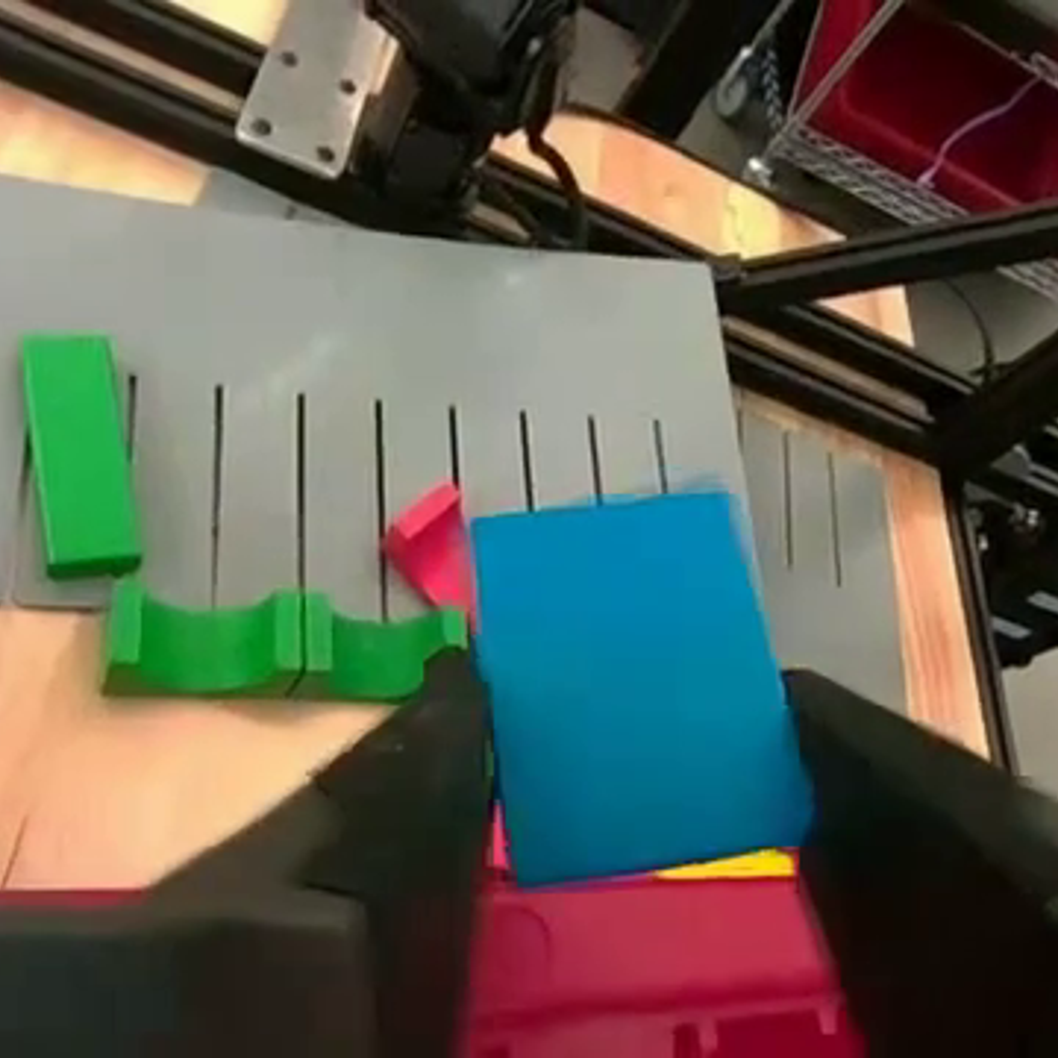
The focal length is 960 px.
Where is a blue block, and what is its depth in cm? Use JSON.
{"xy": [648, 762], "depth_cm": 9.3}
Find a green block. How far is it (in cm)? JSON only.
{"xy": [80, 495], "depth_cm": 32.5}
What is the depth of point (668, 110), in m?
1.11
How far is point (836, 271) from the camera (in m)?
0.47
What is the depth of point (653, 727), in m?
0.10
